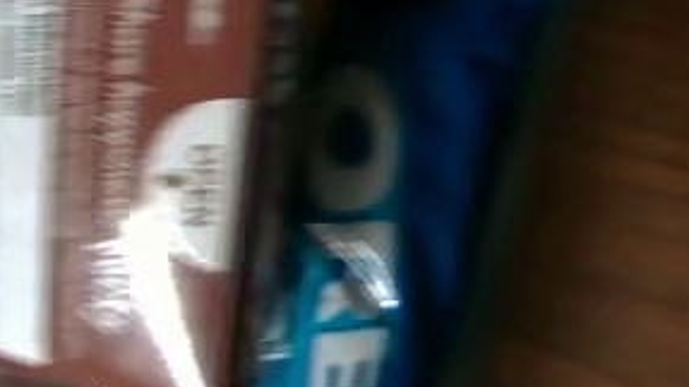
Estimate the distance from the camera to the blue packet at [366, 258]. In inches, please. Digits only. 6.2
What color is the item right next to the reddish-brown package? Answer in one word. Blue
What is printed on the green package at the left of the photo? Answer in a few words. That package is reddish-brown, not green.
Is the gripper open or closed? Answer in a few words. Can't tell, no gripper is clearly visible.
